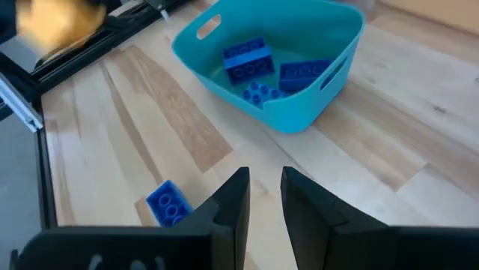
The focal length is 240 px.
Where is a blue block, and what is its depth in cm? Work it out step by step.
Position in the image: (167, 202)
Opposite edges: (154, 214), (182, 194)
Size in the image = √((182 - 154)² + (214 - 194)²) = 34 px
Real size ≈ 3.4 cm
Depth = focal length · real size / size in the image = 240 · 3.4 / 34 = 24.0 cm
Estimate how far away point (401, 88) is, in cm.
27.1
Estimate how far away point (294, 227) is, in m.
0.092
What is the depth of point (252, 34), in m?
0.366
